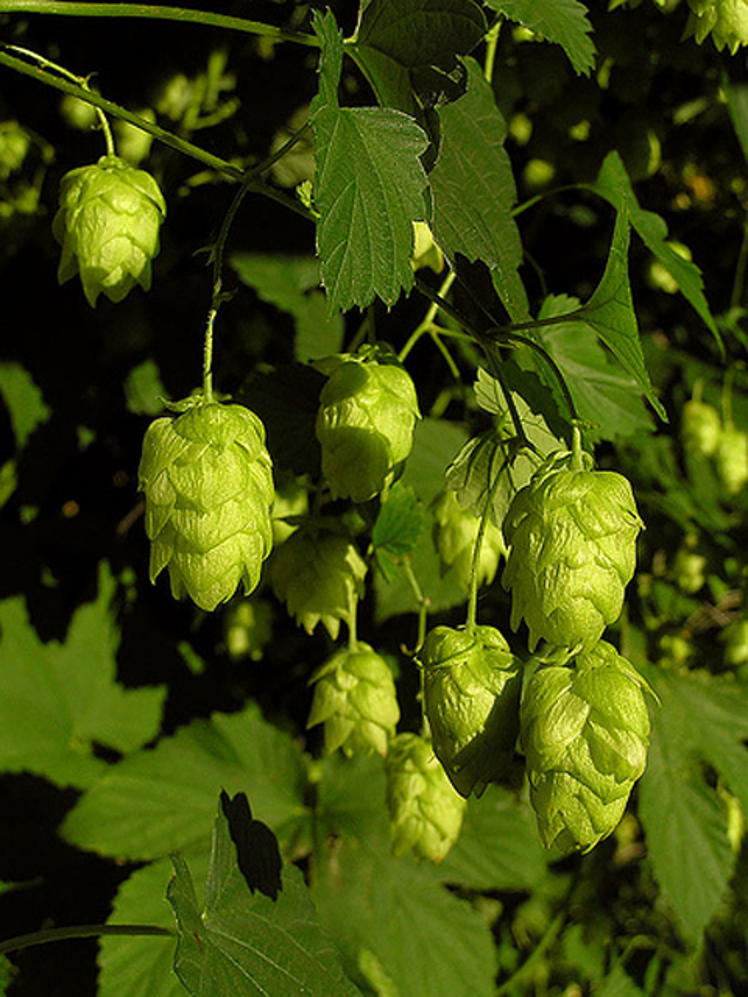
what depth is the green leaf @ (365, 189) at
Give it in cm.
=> about 28.7 cm
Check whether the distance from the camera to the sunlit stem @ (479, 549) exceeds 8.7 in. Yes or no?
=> yes
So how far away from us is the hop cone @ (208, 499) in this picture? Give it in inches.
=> about 10.8 in
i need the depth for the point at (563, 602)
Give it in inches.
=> about 10.3 in
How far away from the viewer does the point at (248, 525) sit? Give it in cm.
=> about 27.7 cm
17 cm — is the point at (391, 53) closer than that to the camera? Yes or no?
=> no
